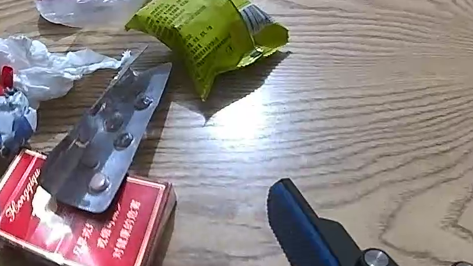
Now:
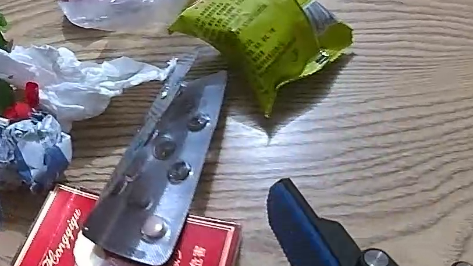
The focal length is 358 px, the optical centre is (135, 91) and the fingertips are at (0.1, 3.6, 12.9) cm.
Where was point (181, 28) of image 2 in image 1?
[135, 25]
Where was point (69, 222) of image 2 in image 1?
[30, 179]
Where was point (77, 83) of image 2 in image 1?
[45, 68]
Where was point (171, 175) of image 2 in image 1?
[117, 143]
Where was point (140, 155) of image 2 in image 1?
[92, 126]
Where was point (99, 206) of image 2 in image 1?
[54, 163]
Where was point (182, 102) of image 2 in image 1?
[133, 88]
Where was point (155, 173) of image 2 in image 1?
[103, 141]
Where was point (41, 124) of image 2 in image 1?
[12, 98]
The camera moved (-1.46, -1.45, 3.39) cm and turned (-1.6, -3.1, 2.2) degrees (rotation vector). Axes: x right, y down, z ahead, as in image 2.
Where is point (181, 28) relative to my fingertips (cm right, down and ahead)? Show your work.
Match in image 1: (135, 25)
Lens distortion: small
Corrected for the turn = (135, 25) rotated by (1.6, 3.1, -2.2) degrees = (152, 14)
Parallax in x = 152 − 181 = -29 px
Pixels from centre = 152 − 135 = 17 px
Depth = (focal length × move right − pixels from centre × move ahead) / parallax = (358 × (-1.46) − 17 × 3.39) / (-29) = (-522.68 − 57.63) / (-29) = -580.31 / (-29) = 20.0 cm
Right of the camera = (x − centre x) × depth / focal length = (181 − 135) × 20.0 / 358 = 2.6 cm
Down from the camera = (y − centre y) × depth / focal length = (28 − 91) × 20.0 / 358 = -3.5 cm
From the fingertips = (right, down, depth) − fingertips = (2.6, -3.5, 20.0) − (0.1, 3.6, 12.9) = (2.5, -7.1, 7.1) cm
Between the fingers? no
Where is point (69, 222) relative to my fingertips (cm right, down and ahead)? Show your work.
Match in image 1: (30, 179)
Lens distortion: small
Corrected for the turn = (30, 179) rotated by (1.6, 3.1, -2.2) degrees = (55, 171)
Parallax in y = 171 − 222 = -51 px
Pixels from centre = 171 − 91 = 80 px
Depth = (focal length × move down − pixels from centre × move ahead) / parallax = (358 × (-1.45) − 80 × 3.39) / (-51) = (-519.1 − 271.2) / (-51) = -790.3 / (-51) = 15.5 cm
Right of the camera ≈ -3.0 cm
Down from the camera ≈ 6.0 cm
From the fingertips = (right, down, depth) − fingertips = (-3.0, 6.0, 15.5) − (0.1, 3.6, 12.9) = (-3.1, 2.4, 2.6) cm
Between the fingers? no
